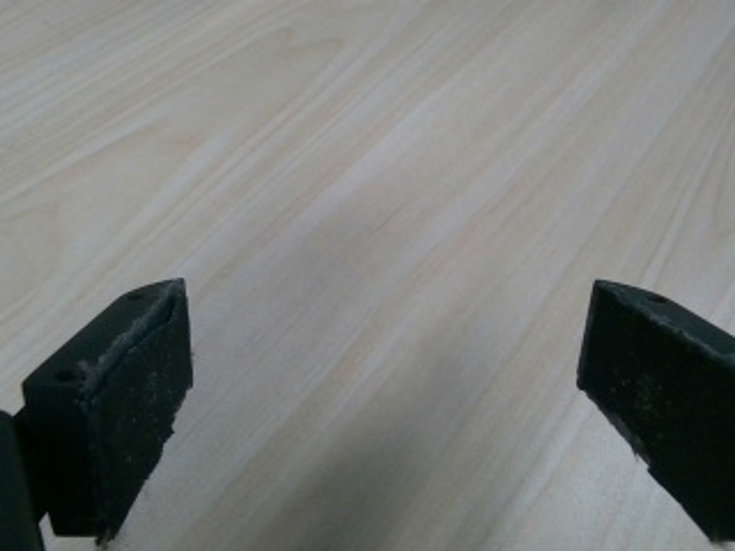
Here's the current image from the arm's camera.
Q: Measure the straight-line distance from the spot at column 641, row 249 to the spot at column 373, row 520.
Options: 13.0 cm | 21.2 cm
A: 13.0 cm
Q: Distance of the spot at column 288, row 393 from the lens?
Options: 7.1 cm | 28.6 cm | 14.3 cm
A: 14.3 cm
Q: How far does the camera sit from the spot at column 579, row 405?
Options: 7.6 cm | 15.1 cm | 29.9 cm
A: 15.1 cm
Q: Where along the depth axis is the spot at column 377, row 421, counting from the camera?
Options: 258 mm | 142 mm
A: 142 mm
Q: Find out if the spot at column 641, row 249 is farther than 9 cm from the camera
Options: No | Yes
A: Yes
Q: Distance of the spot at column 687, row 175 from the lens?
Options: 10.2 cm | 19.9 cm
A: 19.9 cm
